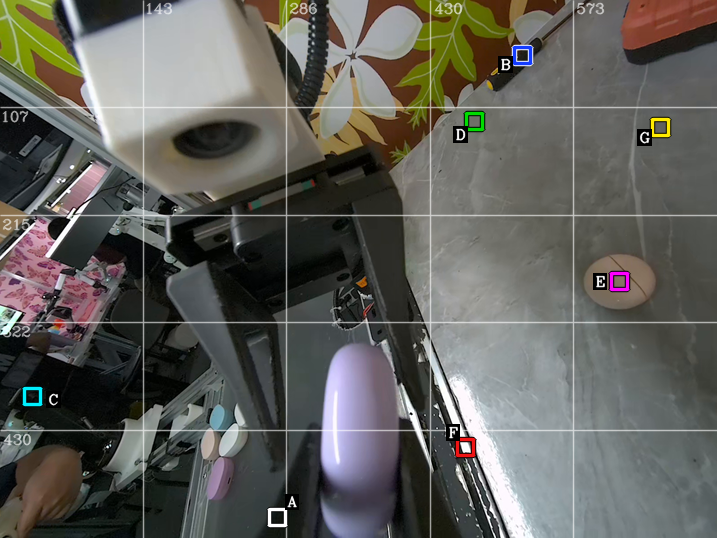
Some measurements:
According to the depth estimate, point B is 51 centimetres from the camera.
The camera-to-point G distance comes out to 34 centimetres.
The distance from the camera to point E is 28 centimetres.
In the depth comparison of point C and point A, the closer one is point A.
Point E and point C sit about 90 centimetres from each other.
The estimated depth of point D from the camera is 54 centimetres.
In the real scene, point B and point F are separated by 56 centimetres, point to point.
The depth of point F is 32 centimetres.
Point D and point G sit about 26 centimetres from each other.
